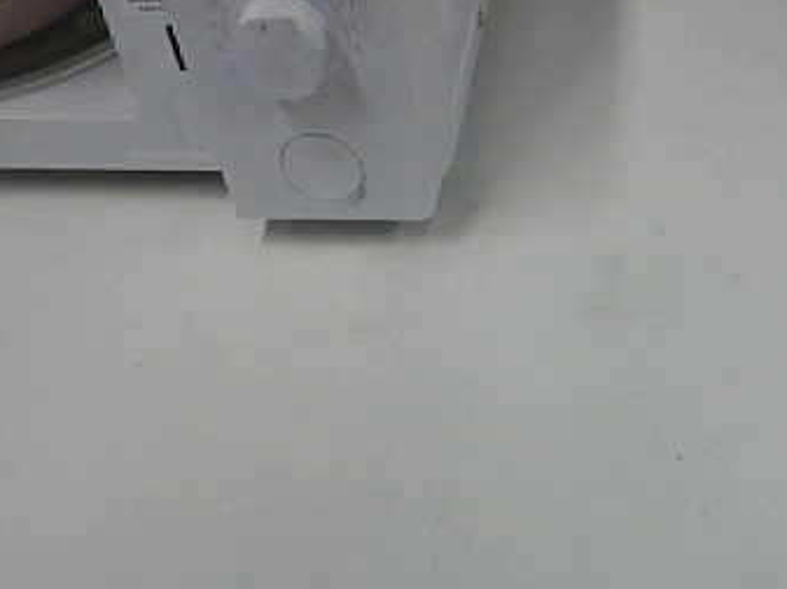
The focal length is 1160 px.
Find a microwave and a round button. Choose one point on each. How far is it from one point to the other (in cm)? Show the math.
Microwave: pixel (290, 57), depth: about 45.1 cm
Round button: pixel (323, 169), depth: about 51.1 cm
Difference across the image: about 2.9 cm
Depth difference = 51.1 - 45.1 = 6.0 cm
Distance = sqrt(difference across the image^2 + depth difference^2) = sqrt(2.9^2 + 6.0^2) = 6.7 cm
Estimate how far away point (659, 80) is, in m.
0.618
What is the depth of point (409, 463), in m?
0.461
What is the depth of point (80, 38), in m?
0.556
